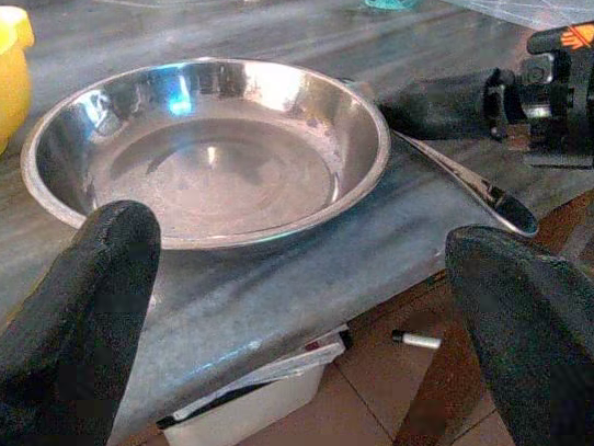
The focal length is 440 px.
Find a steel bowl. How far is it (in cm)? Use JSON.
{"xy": [246, 152], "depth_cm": 23.8}
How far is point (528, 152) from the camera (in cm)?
18.8
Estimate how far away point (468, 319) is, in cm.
9.1
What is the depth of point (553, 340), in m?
0.066
